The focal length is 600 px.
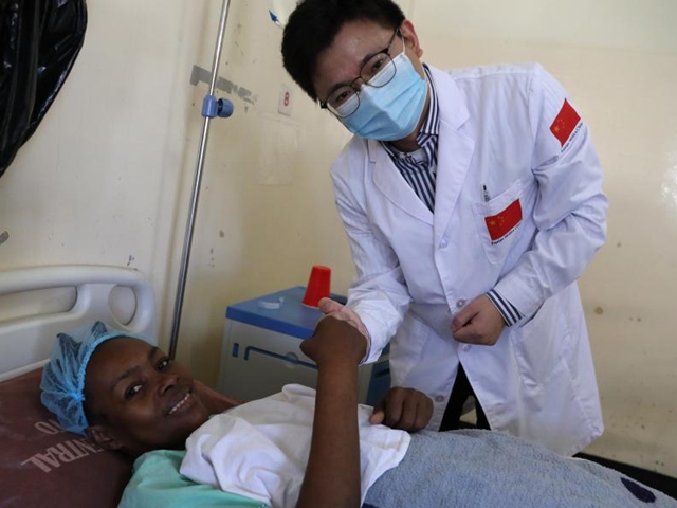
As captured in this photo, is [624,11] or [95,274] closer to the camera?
[95,274]

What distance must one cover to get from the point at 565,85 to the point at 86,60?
7.33 feet

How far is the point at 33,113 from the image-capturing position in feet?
3.68

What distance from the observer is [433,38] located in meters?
3.08

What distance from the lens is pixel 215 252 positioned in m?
2.12

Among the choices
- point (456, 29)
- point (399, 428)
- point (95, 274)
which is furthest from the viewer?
point (456, 29)

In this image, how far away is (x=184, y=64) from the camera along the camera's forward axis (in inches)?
67.9

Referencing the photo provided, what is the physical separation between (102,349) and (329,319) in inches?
18.5

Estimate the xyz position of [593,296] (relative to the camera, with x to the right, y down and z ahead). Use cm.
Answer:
(118, 20, 284)

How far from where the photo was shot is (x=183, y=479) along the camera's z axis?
1.04 meters

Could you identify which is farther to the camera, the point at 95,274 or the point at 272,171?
the point at 272,171

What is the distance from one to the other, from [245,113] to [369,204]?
2.84 feet

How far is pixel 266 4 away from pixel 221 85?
1.49 ft

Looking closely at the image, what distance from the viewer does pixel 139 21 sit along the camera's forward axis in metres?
1.52

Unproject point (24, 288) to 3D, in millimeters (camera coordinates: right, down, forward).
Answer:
(-668, 73, 1238)

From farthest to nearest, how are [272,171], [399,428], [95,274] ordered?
[272,171] > [95,274] > [399,428]

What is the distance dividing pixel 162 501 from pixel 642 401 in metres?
2.51

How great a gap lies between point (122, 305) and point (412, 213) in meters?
0.84

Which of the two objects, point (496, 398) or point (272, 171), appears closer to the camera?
point (496, 398)

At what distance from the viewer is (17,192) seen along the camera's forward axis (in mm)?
1275

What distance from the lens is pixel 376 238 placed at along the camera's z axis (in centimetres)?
154

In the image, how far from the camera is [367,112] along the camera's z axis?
128 cm

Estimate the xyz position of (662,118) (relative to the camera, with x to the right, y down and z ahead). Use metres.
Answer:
(1.43, -0.60, 2.73)
